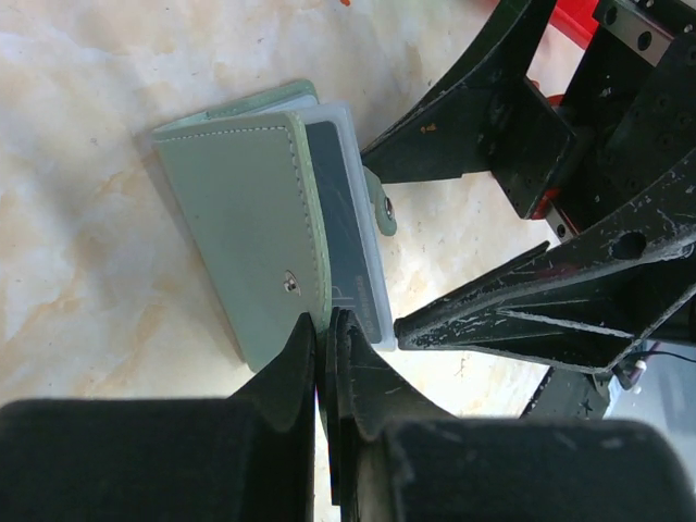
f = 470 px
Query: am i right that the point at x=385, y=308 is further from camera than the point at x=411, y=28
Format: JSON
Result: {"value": false}
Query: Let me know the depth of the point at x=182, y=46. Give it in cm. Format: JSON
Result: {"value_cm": 17.5}
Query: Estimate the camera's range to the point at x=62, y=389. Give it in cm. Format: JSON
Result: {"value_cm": 15.5}
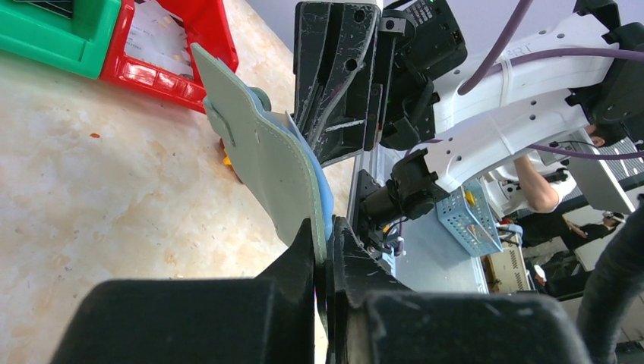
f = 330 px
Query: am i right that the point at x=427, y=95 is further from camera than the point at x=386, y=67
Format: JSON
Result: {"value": true}
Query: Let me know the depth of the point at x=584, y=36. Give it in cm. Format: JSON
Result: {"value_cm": 32.1}
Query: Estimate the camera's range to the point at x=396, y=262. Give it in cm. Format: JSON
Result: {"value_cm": 59.8}
